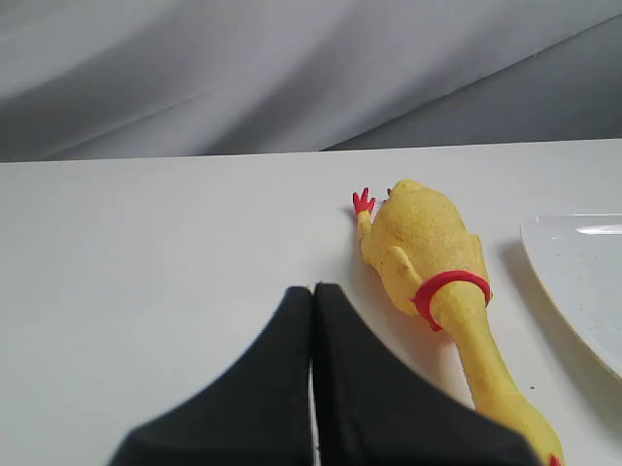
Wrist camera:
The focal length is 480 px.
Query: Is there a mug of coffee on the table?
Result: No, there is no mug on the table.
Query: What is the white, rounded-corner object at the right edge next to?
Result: The yellow rubber chicken
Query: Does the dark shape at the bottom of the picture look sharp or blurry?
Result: The dark shape at the bottom looks blurry.
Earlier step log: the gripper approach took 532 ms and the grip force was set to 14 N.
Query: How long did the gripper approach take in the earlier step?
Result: 532 ms
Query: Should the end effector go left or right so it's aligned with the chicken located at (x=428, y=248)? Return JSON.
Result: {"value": "right"}
